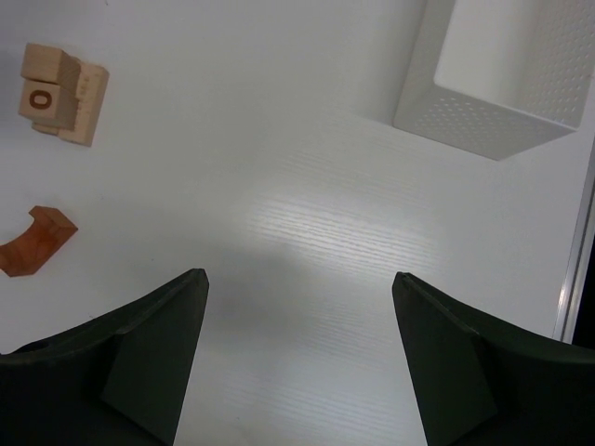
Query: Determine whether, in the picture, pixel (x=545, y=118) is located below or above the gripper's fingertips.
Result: above
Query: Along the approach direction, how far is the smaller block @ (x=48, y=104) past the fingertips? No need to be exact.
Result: ~201 millimetres
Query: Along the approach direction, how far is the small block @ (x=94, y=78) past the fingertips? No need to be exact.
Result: ~247 millimetres
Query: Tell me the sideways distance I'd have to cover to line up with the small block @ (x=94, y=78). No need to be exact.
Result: left 191 millimetres
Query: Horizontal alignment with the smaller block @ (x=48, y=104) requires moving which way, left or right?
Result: left
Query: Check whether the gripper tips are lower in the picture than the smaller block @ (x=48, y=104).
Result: yes
